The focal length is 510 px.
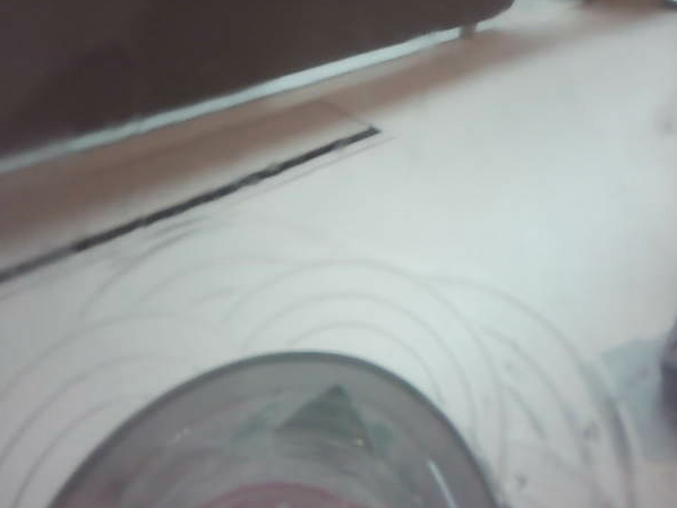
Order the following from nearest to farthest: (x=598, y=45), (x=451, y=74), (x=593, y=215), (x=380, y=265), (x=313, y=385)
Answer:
(x=313, y=385) < (x=380, y=265) < (x=593, y=215) < (x=451, y=74) < (x=598, y=45)

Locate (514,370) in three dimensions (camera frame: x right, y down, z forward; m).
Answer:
(0.093, 0.061, 0.269)

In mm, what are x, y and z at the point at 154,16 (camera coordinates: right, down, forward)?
(-149, -193, 423)

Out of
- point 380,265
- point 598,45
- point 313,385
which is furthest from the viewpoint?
point 598,45

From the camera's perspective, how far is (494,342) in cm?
28.4

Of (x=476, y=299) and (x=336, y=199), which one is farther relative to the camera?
(x=336, y=199)

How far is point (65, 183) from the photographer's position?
1.347ft

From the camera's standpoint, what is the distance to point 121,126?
46.3 cm

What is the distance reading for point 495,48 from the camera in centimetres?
70.1

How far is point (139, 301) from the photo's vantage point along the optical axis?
30.8 cm

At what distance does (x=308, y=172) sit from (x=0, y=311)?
9.30 inches

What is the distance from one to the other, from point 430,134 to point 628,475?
34.5 centimetres

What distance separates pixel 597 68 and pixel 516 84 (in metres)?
0.132

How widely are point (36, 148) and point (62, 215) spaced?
0.090m

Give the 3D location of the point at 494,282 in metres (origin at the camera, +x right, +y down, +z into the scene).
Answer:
(0.098, 0.018, 0.323)

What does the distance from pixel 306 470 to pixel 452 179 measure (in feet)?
0.909

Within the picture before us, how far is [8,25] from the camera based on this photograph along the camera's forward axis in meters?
0.359

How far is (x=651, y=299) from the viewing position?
1.025ft

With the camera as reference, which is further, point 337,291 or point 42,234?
point 42,234

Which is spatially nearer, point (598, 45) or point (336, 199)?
point (336, 199)

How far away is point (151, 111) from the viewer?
18.63 inches

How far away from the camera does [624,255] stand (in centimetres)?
34.6

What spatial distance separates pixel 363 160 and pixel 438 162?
0.213 ft
